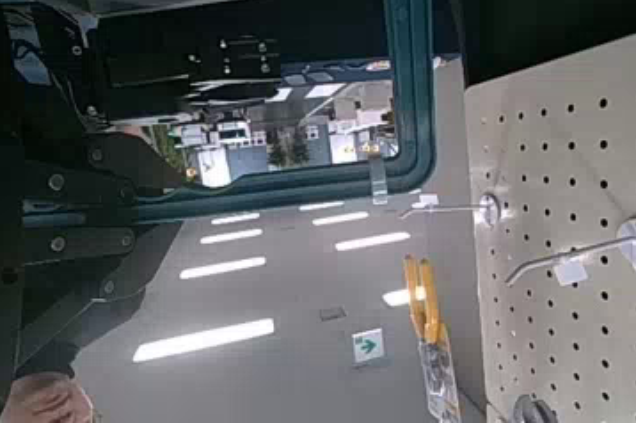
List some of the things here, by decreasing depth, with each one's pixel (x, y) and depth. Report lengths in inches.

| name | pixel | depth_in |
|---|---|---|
| ceiling light | [203, 340] | 132.1 |
| metal pegboard hook | [489, 207] | 16.5 |

